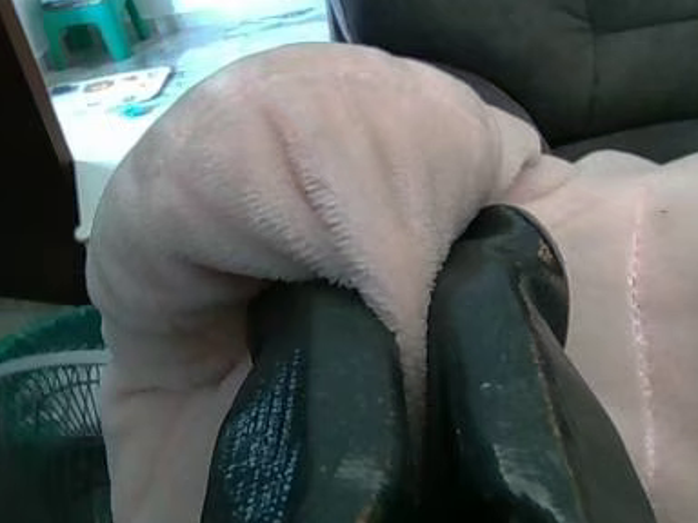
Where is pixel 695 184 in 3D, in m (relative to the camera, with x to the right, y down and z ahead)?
(0.055, -0.013, 0.118)

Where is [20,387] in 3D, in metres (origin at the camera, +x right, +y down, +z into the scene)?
(-0.223, 0.085, 0.502)

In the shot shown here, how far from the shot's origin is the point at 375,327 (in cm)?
7.0

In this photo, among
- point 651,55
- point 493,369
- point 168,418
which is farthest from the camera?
point 651,55

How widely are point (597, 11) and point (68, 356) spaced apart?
72.7 centimetres

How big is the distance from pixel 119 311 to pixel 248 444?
1.88 inches

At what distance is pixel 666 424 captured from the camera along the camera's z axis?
0.097 m

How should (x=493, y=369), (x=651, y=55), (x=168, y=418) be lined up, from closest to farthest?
(x=493, y=369)
(x=168, y=418)
(x=651, y=55)

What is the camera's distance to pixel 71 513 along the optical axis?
56.5 centimetres

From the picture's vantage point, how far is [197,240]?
81mm

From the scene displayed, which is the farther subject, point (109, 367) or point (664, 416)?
point (109, 367)

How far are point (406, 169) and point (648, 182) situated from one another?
6.0 cm

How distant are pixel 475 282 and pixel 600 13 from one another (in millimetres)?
914

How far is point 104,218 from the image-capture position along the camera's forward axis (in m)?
0.096

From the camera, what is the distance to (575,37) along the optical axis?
0.885 m

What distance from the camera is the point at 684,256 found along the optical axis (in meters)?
0.106

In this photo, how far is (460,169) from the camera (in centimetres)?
8.7

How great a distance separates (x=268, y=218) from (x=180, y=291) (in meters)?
0.022

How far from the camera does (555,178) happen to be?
123 millimetres

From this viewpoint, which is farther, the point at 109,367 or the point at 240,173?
the point at 109,367

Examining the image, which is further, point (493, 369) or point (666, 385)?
point (666, 385)

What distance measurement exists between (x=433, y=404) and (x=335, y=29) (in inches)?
39.08

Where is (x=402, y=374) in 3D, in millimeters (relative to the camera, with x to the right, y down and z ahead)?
(5, 11, 71)
